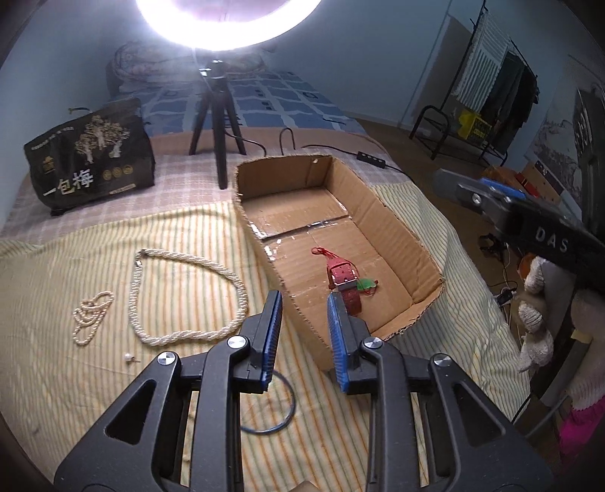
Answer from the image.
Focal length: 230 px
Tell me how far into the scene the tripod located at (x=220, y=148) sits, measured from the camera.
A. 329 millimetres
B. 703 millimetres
A. 329 millimetres
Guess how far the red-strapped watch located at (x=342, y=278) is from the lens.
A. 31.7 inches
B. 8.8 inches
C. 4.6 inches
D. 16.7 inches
B. 8.8 inches
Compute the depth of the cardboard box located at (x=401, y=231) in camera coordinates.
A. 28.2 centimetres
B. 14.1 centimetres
A. 28.2 centimetres
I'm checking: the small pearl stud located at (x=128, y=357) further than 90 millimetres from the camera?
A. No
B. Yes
B. Yes
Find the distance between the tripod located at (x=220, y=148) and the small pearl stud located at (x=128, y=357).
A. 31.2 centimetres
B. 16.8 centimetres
A. 31.2 centimetres
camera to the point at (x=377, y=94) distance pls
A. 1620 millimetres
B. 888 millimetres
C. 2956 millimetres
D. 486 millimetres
A. 1620 millimetres
